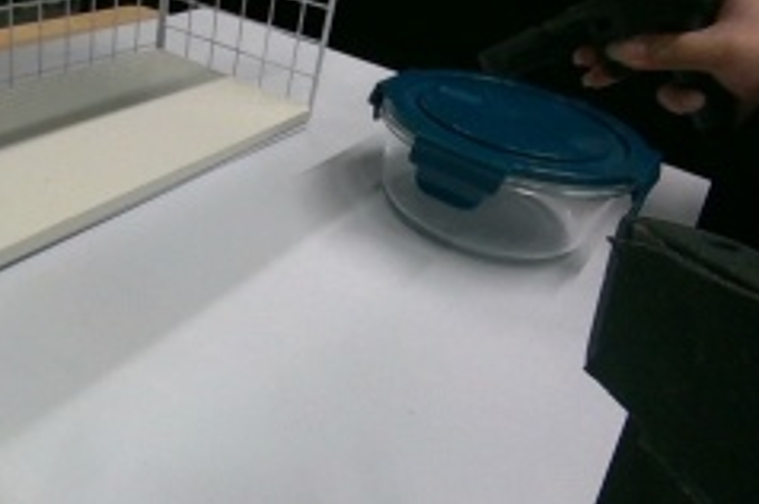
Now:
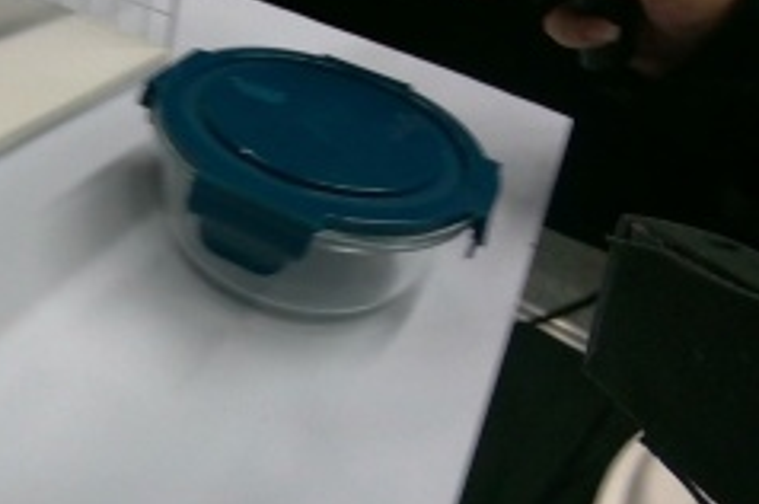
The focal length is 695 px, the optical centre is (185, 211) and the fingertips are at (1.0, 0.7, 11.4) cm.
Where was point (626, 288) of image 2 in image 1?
[722, 195]
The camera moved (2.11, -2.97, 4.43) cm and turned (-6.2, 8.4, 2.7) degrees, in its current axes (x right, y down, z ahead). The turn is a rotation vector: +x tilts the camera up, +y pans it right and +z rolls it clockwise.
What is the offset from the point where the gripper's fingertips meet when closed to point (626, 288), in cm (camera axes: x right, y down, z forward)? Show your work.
In image 1: (722, 195)
Lens distortion: small
Corrected for the turn = (722, 195) rotated by (6.2, -8.4, -2.7) degrees = (576, 103)
Shift in y = 103 - 288 = -185 px
Pixels from centre = 103 - 211 = -108 px
Depth = (focal length * move down - pixels from centre * move ahead) / shift = (695 * (-2.97) - (-108) * 4.43) / (-185) = (-2064.15 - (-478.44)) / (-185) = -1585.71 / (-185) = 8.6 cm
Right of the camera = (x - centre x) * depth / focal length = (626 - 185) * 8.6 / 695 = 5.5 cm
Down from the camera = (y - centre y) * depth / focal length = (288 - 211) * 8.6 / 695 = 1.0 cm
Offset = (right, down, depth) - fingertips = (5.5, 1.0, 8.6) - (1.0, 0.7, 11.4) = (4.5, 0.3, -2.8) cm
Would the fingertips close on that exact spot? maybe
